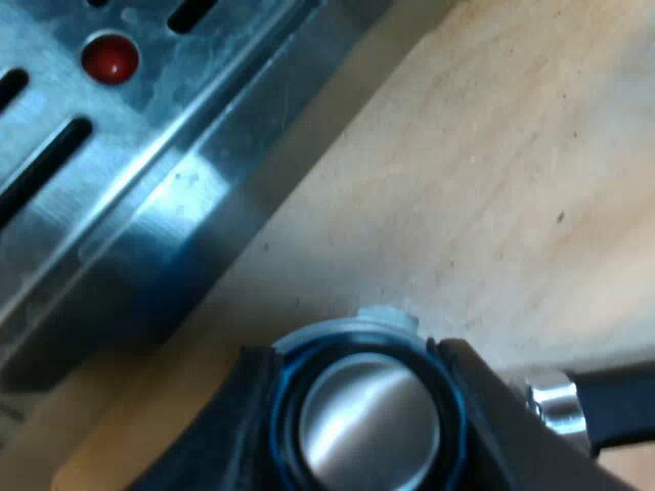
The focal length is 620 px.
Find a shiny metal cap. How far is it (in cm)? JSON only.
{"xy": [369, 430], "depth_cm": 9.1}
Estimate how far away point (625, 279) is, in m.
0.167
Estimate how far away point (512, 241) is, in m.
0.164
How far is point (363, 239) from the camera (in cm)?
15.9
